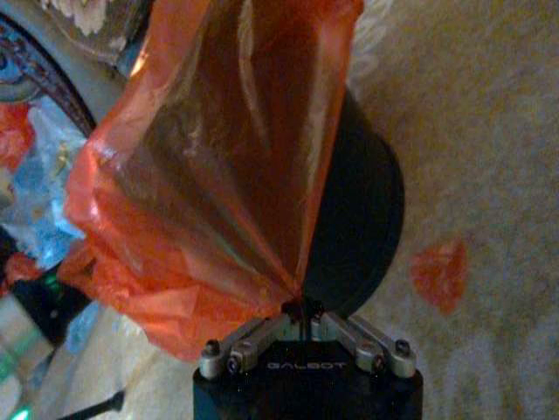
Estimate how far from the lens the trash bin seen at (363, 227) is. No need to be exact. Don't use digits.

Thirty centimetres

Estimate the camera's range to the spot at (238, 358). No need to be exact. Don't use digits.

Thirteen centimetres

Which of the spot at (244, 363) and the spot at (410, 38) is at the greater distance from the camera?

The spot at (410, 38)

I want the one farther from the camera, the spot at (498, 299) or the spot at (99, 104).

The spot at (99, 104)

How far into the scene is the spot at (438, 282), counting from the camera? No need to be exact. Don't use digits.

Twenty-eight centimetres

